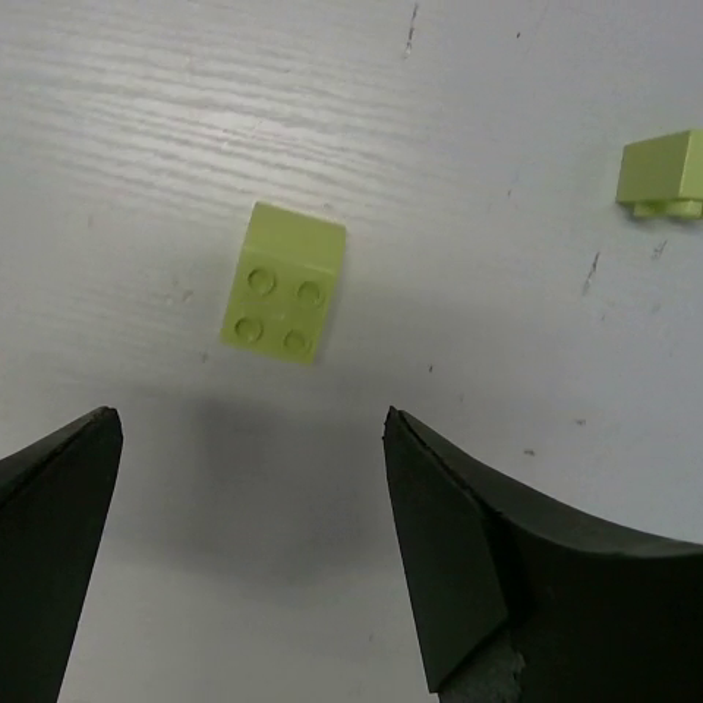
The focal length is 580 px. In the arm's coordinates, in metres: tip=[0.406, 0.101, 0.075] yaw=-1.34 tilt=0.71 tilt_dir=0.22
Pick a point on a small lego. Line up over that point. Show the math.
Small lego: pixel (687, 175)
Going straight down, the gripper lands at: (257, 377)
Error right in the picture ≈ 0.126 m
Error up in the picture ≈ 0.068 m
Picture right, in the arm's axes = (cos(yaw), sin(yaw)) = (cos(-1.34), sin(-1.34)) = (0.229, -0.973)
Picture up, in the arm's axes = (-sin(yaw), cos(yaw)) = (0.973, 0.229)
Move = error right × picture right + error up × picture up = 0.126 × (0.229, -0.973) + 0.068 × (0.973, 0.229) = (0.095, -0.107) m
New position = tip + move = (0.406, 0.101) + (0.095, -0.107) = (0.501, -0.006) m
Distance to move = √(0.095² + (-0.107)²) = 0.143 m
Lined up before the move (within 0.02 m)? 0.143 ≥ 0.02, so no
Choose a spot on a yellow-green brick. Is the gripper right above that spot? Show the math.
Yellow-green brick: pixel (290, 264)
Going straight down, the gripper lands at: (257, 377)
Error right in the picture ≈ 0.011 m
Error up in the picture ≈ 0.041 m
Picture right, in the arm's axes = (cos(yaw), sin(yaw)) = (cos(-1.34), sin(-1.34)) = (0.229, -0.973)
Picture up, in the arm's axes = (-sin(yaw), cos(yaw)) = (0.973, 0.229)
Move = error right × picture right + error up × picture up = 0.011 × (0.229, -0.973) + 0.041 × (0.973, 0.229) = (0.042, -0.001) m
New position = tip + move = (0.406, 0.101) + (0.042, -0.001) = (0.448, 0.100) m
Distance to move = √(0.042² + (-0.001)²) = 0.042 m
Lined up (within 0.02 m)? 0.042 ≥ 0.02, so no
